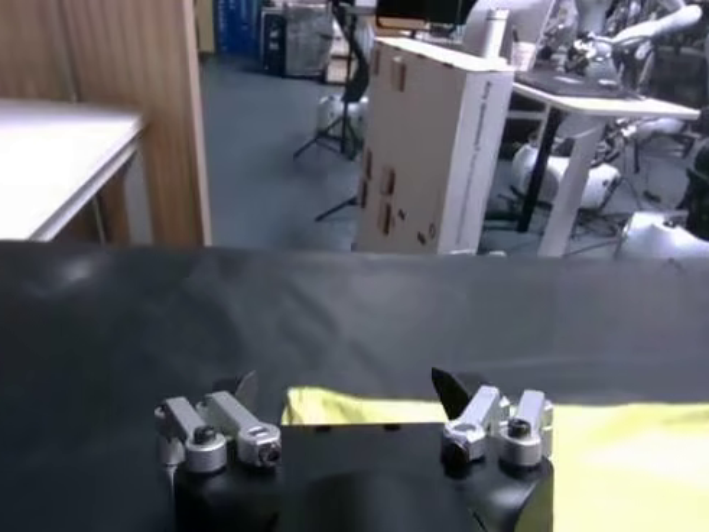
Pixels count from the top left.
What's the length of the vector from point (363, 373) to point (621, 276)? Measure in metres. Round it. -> approximately 0.29 metres
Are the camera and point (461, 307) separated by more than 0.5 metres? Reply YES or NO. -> NO
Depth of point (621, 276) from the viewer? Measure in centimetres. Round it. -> approximately 45 centimetres
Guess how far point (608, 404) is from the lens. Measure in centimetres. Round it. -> approximately 31 centimetres
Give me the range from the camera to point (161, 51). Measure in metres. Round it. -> approximately 0.81 metres
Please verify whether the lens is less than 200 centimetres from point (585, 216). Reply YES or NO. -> NO
